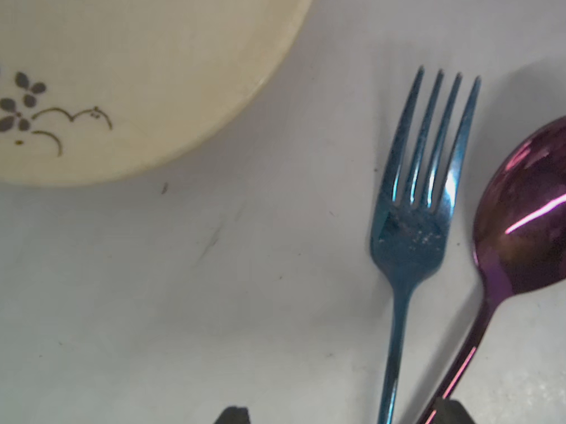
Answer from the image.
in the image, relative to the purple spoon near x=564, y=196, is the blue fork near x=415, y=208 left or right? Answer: left
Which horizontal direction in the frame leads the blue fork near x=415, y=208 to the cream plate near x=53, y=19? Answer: left
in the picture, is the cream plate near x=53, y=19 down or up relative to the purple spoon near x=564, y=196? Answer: up
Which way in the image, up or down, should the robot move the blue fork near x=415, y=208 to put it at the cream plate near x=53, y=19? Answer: up
